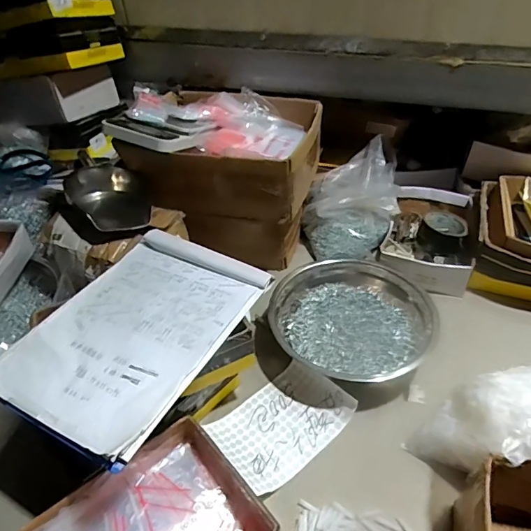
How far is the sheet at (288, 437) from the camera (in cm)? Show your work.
Edge pixels: (231, 464), (333, 382)
True size ≈ 18.0 cm
Size in the image = √((333 - 231)² + (464 - 382)²) = 131 px
Focal length ≈ 450 px
Depth = focal length · true size / size in the image = 450 · 18.0 / 131 = 61.8 cm
